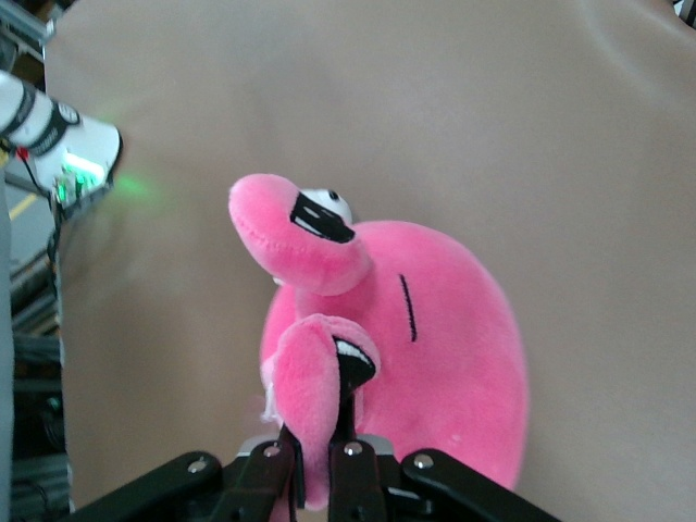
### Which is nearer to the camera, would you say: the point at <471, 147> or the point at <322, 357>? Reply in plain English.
Going with the point at <322, 357>.

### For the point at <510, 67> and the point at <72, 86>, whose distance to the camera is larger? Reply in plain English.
The point at <72, 86> is further.

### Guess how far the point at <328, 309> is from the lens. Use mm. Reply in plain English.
Roughly 151 millimeters.

